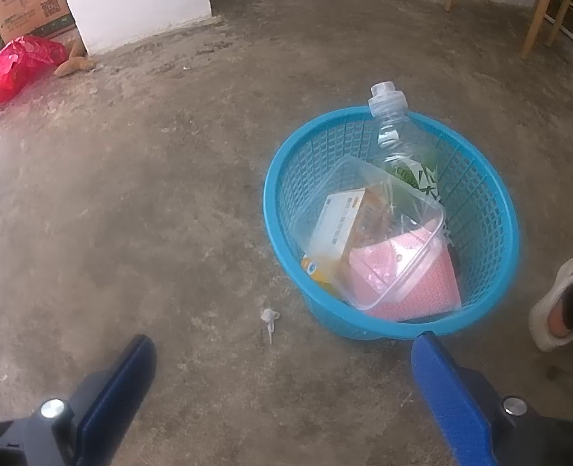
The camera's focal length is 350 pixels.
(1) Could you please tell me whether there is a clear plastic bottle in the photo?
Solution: Yes, there is.
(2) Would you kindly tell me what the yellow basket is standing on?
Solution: The basket is blue, and it's on the bare floor.
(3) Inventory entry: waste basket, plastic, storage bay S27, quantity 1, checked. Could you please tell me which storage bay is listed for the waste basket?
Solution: The waste basket is listed in storage bay S27.
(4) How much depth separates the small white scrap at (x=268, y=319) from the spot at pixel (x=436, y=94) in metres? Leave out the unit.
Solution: 0.248
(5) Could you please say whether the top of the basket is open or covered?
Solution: It's open.
